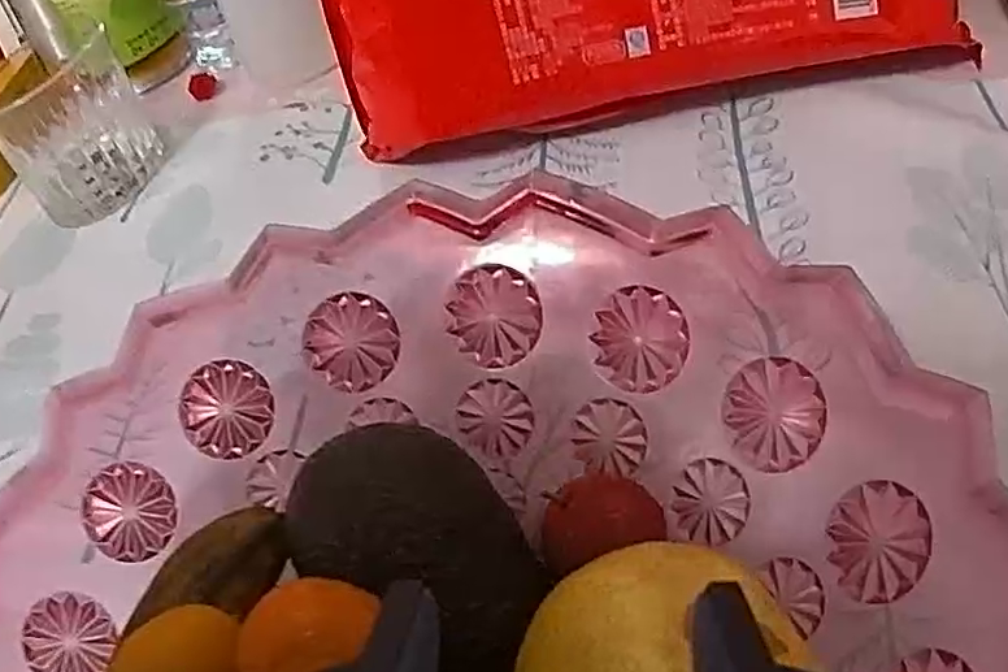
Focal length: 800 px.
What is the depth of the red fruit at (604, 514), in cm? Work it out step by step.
Real span: about 2.9 cm
Edge pixels: (542, 536), (653, 497)
Span in the image = sqrt((653 - 542)^2 + (536 - 497)^2) = 118 px
Depth = focal length * real span / span in the image = 800 * 2.9 / 118 = 19.7 cm
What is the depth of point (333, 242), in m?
0.222
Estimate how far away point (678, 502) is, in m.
0.214
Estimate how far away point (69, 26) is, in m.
0.368
